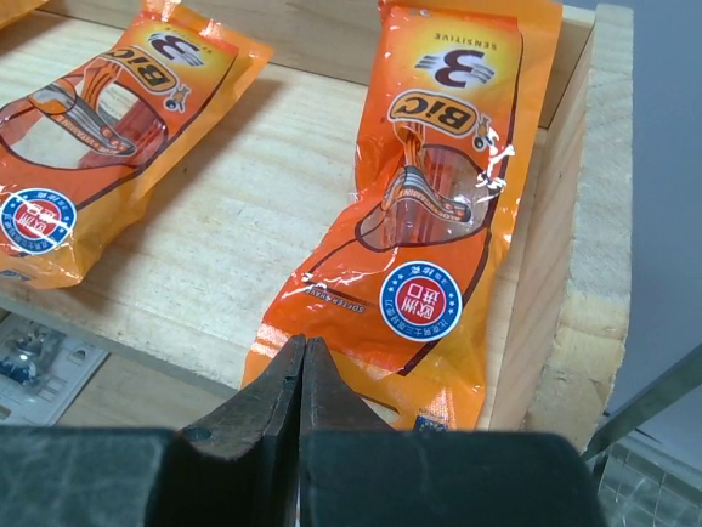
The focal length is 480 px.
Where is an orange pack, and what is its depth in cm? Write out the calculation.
Pixel: (30, 199)
Edges: (33, 92), (147, 199)
Apparent size = √((147 − 33)² + (199 − 92)²) = 156 px
Actual size ≈ 5.7 cm
Distance = focal length × actual size ÷ apparent size = 480 × 5.7 ÷ 156 = 17.5 cm
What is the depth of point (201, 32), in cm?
23.6
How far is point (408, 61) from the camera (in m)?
0.178
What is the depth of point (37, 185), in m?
0.167
